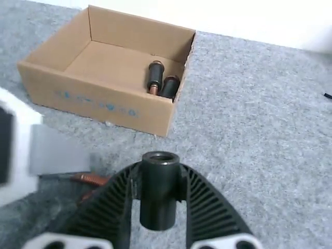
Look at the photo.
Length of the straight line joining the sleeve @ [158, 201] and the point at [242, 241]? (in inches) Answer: roughly 1.7 inches
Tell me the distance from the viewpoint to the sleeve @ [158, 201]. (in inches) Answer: Estimated at 4.2 inches.
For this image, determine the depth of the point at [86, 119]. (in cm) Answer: I'd say 24.8 centimetres.
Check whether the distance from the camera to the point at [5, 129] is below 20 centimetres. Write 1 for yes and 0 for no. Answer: 1
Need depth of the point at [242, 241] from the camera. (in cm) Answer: Somewhere near 7.4 centimetres.
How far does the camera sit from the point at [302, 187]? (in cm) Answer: It's 22.8 centimetres away.
